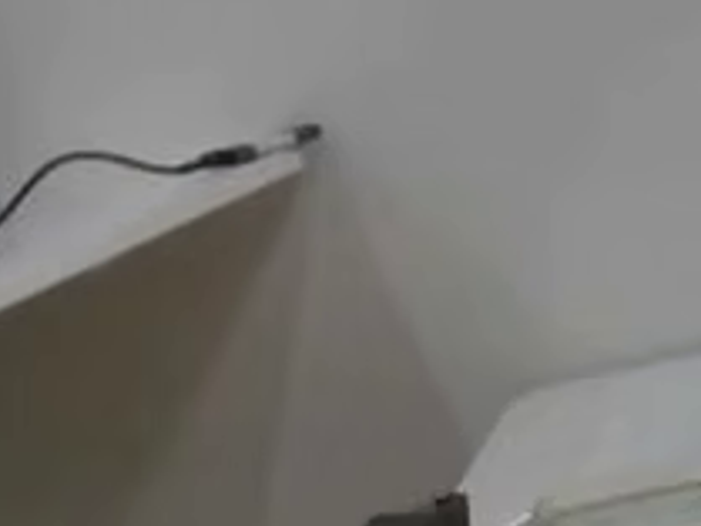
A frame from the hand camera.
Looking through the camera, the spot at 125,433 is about 930 mm away.
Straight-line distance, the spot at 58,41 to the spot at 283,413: 311 mm.
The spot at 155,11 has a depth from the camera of 819 mm.
